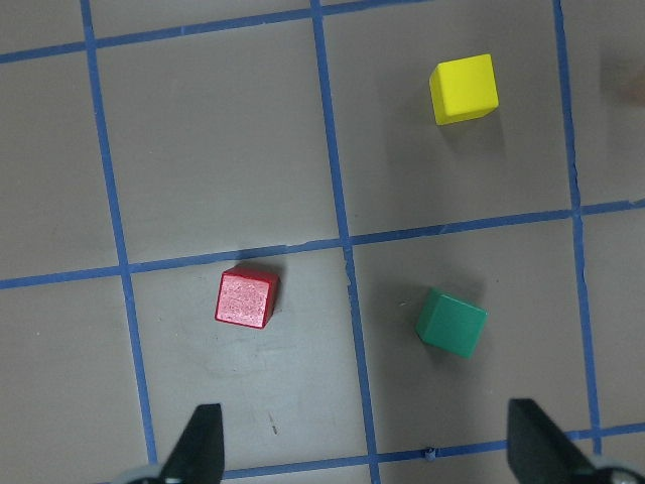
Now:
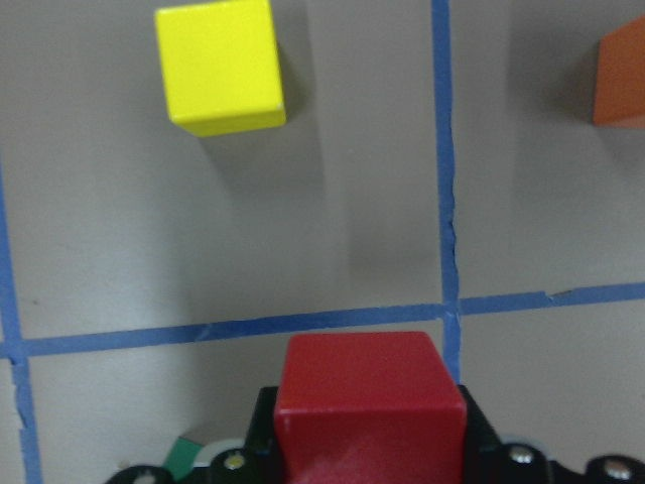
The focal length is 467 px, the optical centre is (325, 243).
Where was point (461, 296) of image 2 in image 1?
[581, 205]
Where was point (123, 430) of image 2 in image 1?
[400, 284]
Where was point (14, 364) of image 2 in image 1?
[345, 249]
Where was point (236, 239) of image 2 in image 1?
[458, 178]
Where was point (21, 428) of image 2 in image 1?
[349, 284]
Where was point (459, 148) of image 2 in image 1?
[576, 124]
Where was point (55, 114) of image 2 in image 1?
[366, 118]
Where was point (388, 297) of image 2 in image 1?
[541, 206]
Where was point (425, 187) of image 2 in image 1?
[559, 145]
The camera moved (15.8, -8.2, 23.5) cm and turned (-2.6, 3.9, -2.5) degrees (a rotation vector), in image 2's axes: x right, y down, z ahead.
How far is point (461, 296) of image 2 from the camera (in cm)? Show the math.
In image 1: (581, 205)
Lens distortion: small
Corrected for the turn = (581, 205) rotated by (2.6, -3.9, 2.5) degrees = (544, 195)
Disparity in y = 195 - 296 = -101 px
Pixels from centre = 195 - 243 = -48 px
Depth = (focal length · move down - pixels from centre · move ahead) / disparity = (467 · (-8.2) - (-48) · 23.5) / (-101) = (-3829.4 - (-1128)) / (-101) = -2701.4 / (-101) = 26.7 cm
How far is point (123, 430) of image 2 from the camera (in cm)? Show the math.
In image 1: (400, 284)
Lens distortion: small
Corrected for the turn = (400, 284) rotated by (2.6, -3.9, 2.5) degrees = (366, 265)
Disparity in x = 366 - 123 = 243 px
Pixels from centre = 366 - 325 = 41 px
Depth = (focal length · move right - pixels from centre · move ahead) / disparity = (467 · 15.8 - 41 · 23.5) / 243 = (7378.6 - 963.5) / 243 = 6415.1 / 243 = 26.4 cm
